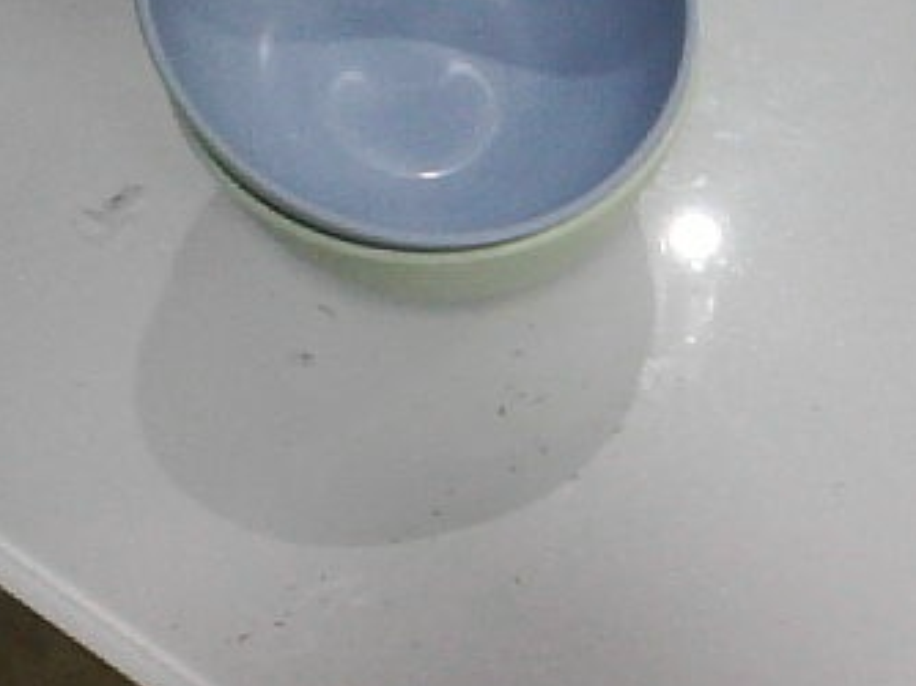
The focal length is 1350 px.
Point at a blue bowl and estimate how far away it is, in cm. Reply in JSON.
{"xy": [423, 39], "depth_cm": 38.7}
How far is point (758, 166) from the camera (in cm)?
40.0
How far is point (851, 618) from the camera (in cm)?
34.8
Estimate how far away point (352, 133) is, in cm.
38.0
